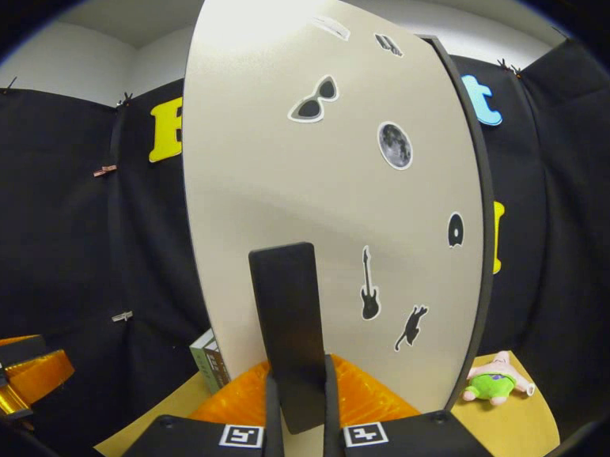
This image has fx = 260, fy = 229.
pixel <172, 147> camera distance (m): 0.768
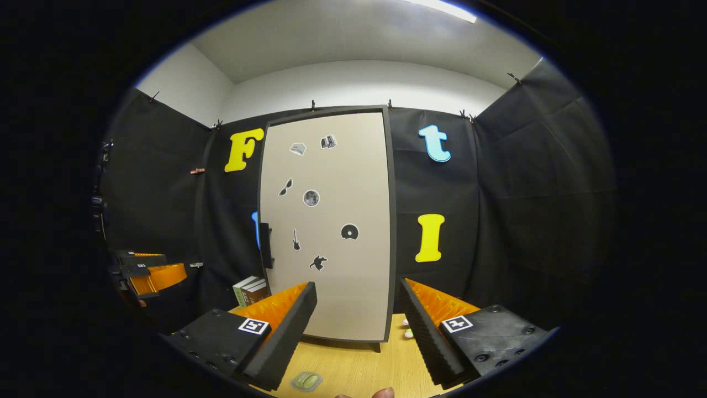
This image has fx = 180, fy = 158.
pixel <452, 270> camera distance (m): 0.910
